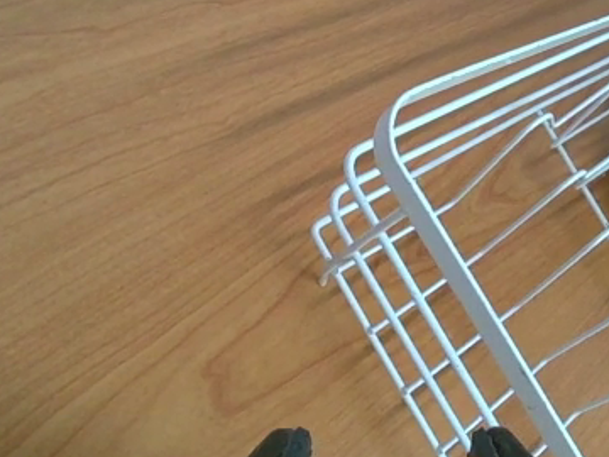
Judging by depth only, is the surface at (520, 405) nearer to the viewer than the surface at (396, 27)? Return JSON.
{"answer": true}
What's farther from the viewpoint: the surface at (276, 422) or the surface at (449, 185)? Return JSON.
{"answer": "surface at (449, 185)"}
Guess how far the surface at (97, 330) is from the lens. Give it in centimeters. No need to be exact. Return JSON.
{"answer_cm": 26}
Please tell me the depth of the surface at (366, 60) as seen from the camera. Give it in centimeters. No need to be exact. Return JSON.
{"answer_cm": 36}
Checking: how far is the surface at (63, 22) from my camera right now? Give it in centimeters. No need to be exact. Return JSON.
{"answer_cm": 29}
